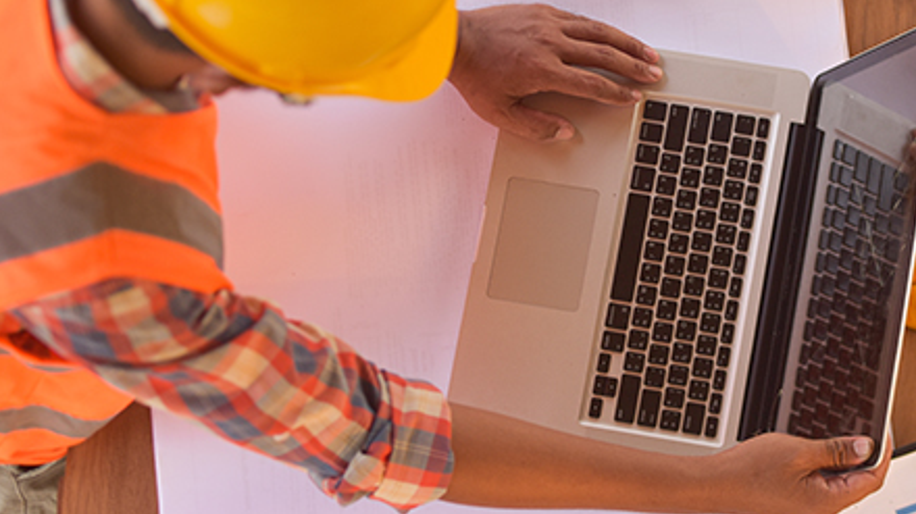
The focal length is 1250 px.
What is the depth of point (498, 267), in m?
1.09
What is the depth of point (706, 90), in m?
1.10
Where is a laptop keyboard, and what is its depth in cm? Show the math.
Location: (679, 269)
Endpoints: (650, 427), (708, 107)
Apparent size = sqrt((708 - 650)^2 + (427 - 107)^2) = 325 px
Real size ≈ 28.1 cm
Distance from the camera = focal length * real size / apparent size = 1250 * 28.1 / 325 = 108.1 cm
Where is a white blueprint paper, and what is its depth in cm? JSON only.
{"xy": [413, 254], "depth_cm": 113.0}
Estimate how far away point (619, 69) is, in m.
1.08
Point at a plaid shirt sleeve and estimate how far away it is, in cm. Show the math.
Location: (257, 381)
Endpoints: (19, 306), (448, 460)
Apparent size = sqrt((448 - 19)^2 + (460 - 306)^2) = 456 px
Real size ≈ 30.8 cm
Distance from the camera = focal length * real size / apparent size = 1250 * 30.8 / 456 = 84.4 cm
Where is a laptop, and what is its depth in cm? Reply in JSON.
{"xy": [708, 254], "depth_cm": 108.3}
